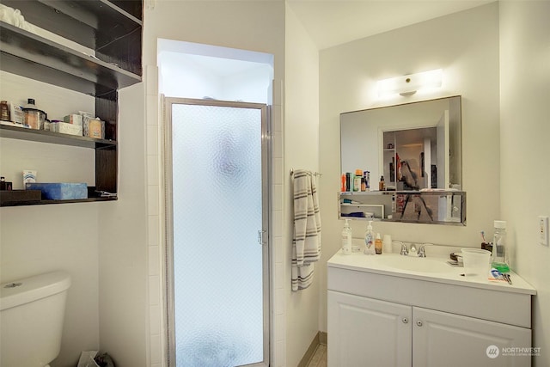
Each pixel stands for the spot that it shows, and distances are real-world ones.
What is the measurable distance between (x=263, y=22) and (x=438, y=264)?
6.20ft

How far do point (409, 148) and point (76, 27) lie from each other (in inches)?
82.5

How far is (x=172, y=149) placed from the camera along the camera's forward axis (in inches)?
58.6

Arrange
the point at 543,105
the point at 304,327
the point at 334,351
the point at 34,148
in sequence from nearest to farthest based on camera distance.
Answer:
the point at 543,105 < the point at 34,148 < the point at 334,351 < the point at 304,327

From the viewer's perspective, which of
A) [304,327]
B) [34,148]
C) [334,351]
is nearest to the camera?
[34,148]

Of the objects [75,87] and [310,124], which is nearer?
[75,87]

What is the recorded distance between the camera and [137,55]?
1283 millimetres

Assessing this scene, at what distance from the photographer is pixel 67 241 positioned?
1399 mm

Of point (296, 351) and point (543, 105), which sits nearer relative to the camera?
point (543, 105)

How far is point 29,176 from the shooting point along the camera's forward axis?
46.9 inches

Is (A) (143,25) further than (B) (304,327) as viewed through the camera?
No

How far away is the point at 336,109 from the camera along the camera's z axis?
6.69ft

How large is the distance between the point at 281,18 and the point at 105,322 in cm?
218

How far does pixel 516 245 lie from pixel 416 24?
1.57 m

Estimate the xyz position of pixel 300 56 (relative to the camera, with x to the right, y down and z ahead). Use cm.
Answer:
(18, -92, 178)

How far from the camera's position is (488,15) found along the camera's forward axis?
61.6 inches

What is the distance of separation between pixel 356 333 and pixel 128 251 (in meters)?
1.43

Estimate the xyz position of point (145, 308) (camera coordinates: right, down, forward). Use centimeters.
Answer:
(-72, 69, 137)

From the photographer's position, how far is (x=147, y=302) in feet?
4.49

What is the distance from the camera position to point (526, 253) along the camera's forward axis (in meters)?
1.21

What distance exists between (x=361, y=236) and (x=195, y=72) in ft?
6.48

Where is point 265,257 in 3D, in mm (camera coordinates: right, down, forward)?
(-60, 490, 1634)

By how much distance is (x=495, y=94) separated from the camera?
1560mm
